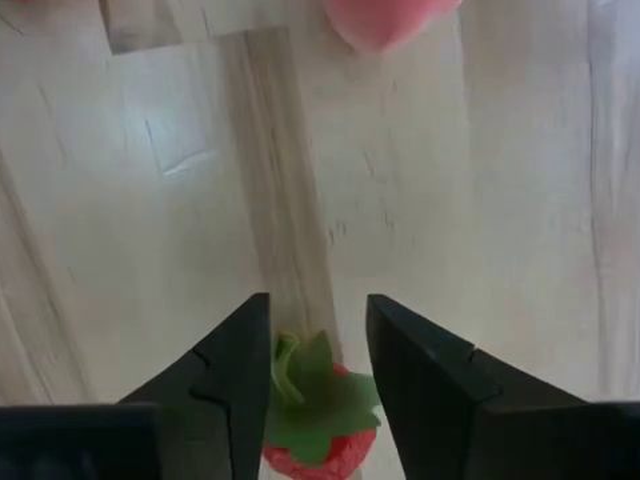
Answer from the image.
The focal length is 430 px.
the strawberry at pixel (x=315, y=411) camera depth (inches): 4.8
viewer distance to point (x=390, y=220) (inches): 4.9
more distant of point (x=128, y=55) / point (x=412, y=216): point (x=412, y=216)
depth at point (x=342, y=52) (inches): 4.4
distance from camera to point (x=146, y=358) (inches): 4.8
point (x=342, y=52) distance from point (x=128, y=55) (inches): 2.1
